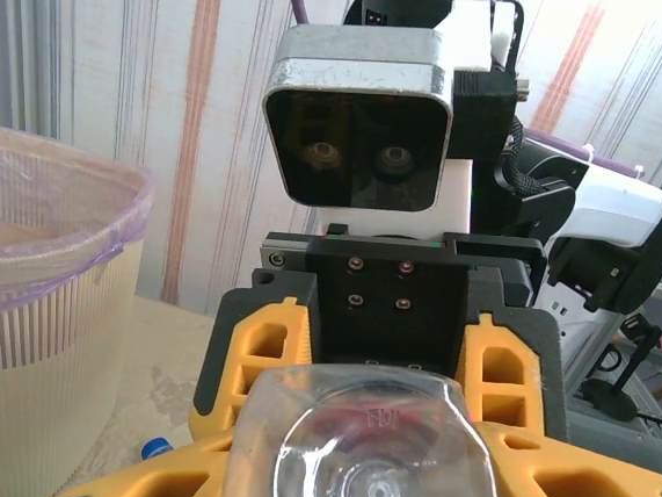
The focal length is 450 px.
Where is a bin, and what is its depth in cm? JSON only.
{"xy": [58, 384], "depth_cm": 38.4}
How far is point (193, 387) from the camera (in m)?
0.643
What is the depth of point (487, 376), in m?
0.124
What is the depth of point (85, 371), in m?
0.411
